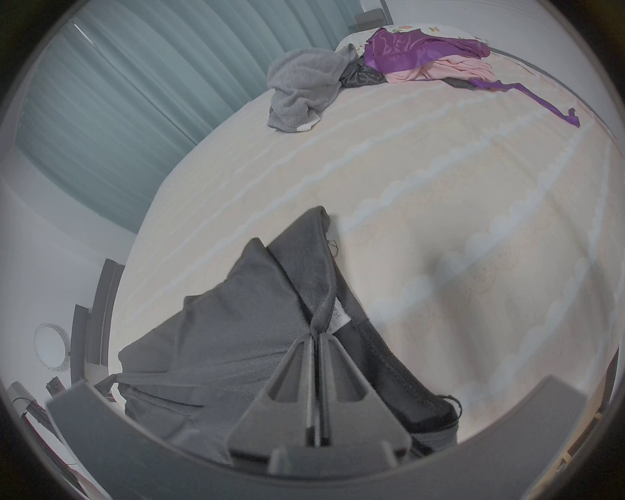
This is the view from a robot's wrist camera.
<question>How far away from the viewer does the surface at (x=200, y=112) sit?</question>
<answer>90.7 cm.</answer>
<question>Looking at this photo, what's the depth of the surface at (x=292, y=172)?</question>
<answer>20.6 cm.</answer>
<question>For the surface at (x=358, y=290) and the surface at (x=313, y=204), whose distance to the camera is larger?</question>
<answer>The surface at (x=313, y=204).</answer>
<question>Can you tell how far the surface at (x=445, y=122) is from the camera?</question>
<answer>13.7 cm.</answer>
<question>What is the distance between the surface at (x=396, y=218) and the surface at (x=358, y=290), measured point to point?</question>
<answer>6.3 cm.</answer>
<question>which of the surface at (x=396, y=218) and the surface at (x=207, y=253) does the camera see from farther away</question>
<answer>The surface at (x=207, y=253).</answer>
